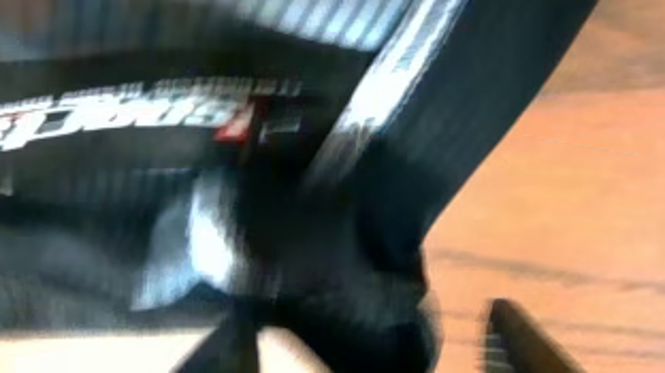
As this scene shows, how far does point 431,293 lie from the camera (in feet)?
0.517

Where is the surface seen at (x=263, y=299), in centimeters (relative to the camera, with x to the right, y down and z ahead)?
(-0.9, 1.4, 9.0)

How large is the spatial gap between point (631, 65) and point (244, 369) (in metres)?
0.079

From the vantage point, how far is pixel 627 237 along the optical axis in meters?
0.148

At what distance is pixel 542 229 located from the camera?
144 mm

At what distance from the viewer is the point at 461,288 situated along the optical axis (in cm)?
15.8

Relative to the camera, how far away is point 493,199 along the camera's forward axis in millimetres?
136

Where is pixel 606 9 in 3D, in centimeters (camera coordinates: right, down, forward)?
(4.3, -2.8, 10.5)

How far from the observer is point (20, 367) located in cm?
17.0

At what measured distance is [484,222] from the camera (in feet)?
0.464

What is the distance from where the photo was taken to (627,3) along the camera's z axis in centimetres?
10.4

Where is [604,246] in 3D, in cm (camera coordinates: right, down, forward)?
(5.9, 1.3, 14.9)

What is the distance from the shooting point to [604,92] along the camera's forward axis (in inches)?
4.63

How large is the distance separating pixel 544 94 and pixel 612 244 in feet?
0.161
